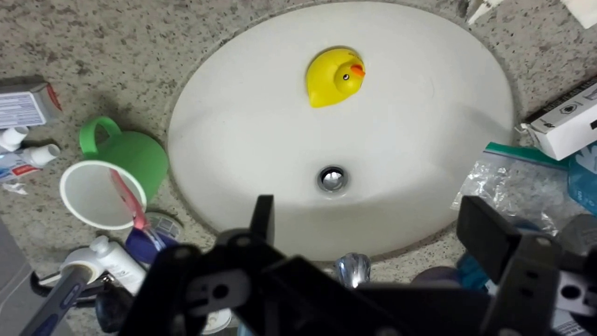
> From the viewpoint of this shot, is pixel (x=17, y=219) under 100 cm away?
yes
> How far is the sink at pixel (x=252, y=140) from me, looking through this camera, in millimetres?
419
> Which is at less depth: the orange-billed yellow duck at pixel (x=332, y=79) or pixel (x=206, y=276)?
pixel (x=206, y=276)
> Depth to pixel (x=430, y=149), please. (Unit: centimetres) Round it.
44
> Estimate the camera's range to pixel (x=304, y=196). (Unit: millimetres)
475
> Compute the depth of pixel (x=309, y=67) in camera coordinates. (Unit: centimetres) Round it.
37
